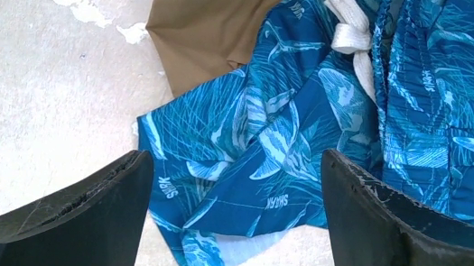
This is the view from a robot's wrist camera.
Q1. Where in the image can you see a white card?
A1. Can't see any white card

Q2. Determine how far the end effector tips are from the white drawstring bow. A rough figure will do. Write numbers in words.
A2. Thirteen centimetres

